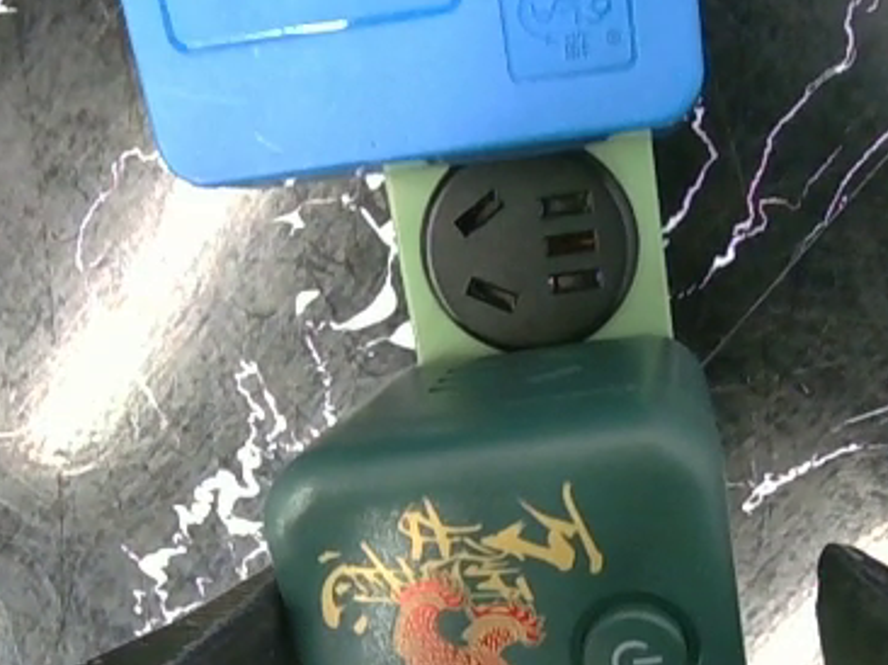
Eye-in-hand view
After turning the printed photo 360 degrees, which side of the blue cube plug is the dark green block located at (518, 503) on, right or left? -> right
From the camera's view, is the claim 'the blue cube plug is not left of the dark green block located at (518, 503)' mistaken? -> yes
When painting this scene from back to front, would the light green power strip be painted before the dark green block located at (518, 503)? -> yes
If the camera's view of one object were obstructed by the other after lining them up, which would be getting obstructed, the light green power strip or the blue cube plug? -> the light green power strip
